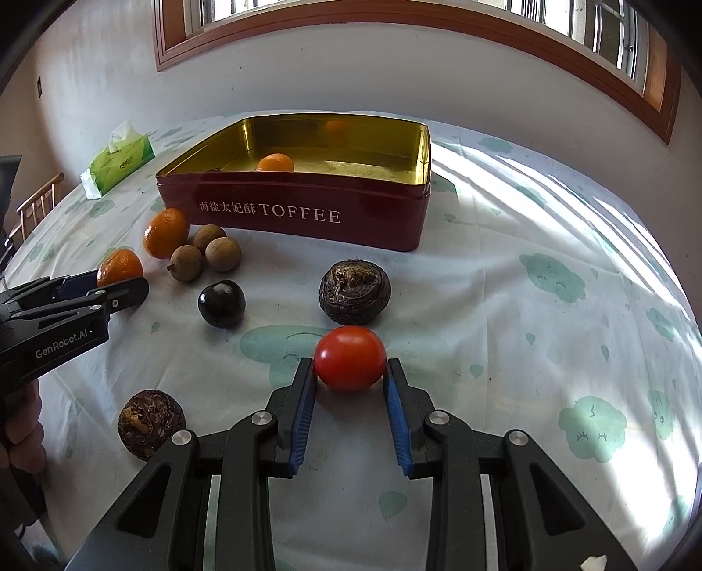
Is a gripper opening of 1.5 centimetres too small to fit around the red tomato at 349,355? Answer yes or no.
yes
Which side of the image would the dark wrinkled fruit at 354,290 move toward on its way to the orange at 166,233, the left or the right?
left
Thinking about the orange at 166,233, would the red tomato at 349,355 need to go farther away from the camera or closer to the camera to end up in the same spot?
farther
